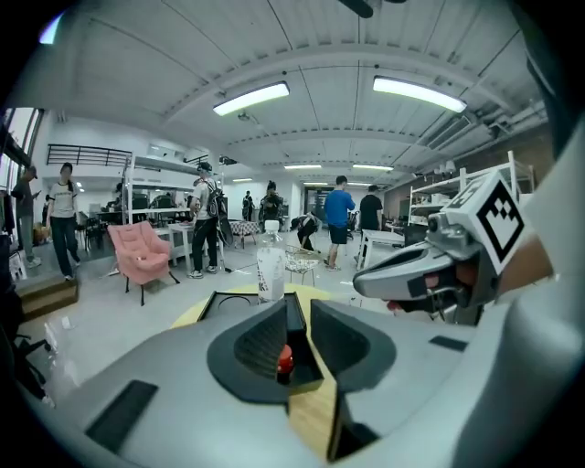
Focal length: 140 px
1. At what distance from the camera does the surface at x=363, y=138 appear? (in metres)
about 2.48 m
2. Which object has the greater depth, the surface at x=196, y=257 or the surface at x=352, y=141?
the surface at x=352, y=141
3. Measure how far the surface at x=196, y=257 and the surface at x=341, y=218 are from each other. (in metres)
about 2.46 m
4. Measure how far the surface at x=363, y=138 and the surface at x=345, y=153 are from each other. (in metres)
about 1.29 m
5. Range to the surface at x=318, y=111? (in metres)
about 2.03 m
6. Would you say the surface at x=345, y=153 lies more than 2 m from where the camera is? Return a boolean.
true
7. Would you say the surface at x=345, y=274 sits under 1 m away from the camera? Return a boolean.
false
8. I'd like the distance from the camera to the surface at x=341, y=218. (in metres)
about 2.37 m
